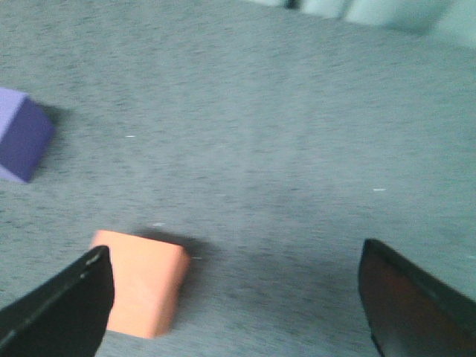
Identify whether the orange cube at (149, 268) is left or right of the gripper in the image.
From what I can see, left.

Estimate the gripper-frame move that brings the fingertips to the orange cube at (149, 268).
Move 0.062 m left, 0.080 m down and 0.113 m forward.

